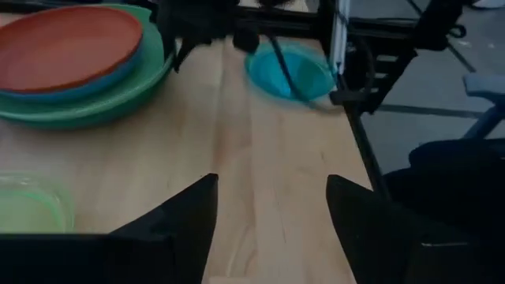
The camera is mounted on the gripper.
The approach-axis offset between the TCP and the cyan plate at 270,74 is 0.36 metres.
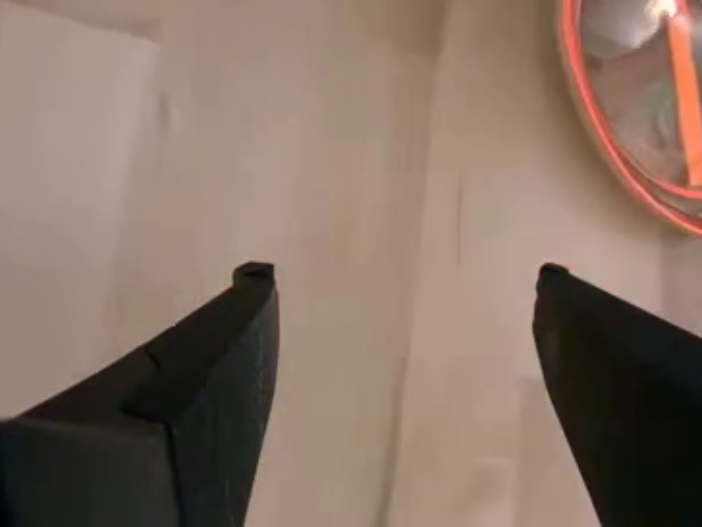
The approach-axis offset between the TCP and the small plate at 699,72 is 0.17 metres.
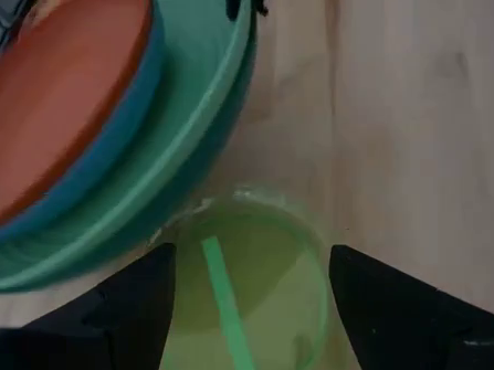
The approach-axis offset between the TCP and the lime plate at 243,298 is 0.10 metres.
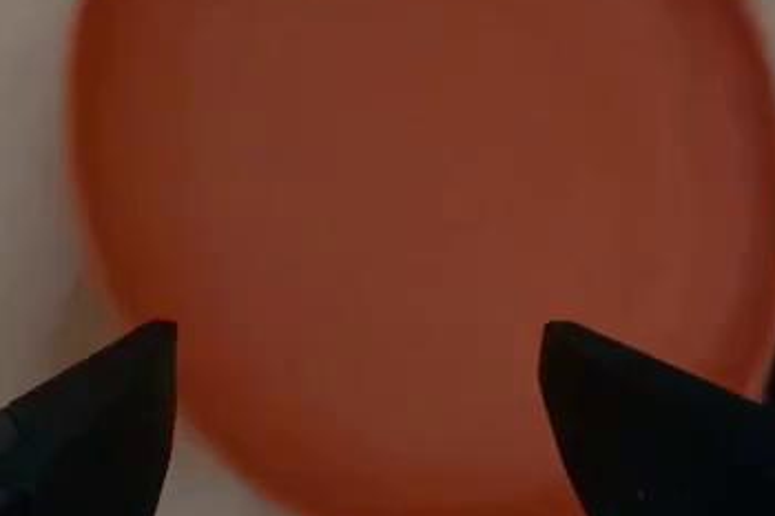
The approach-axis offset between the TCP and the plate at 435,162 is 0.09 metres.
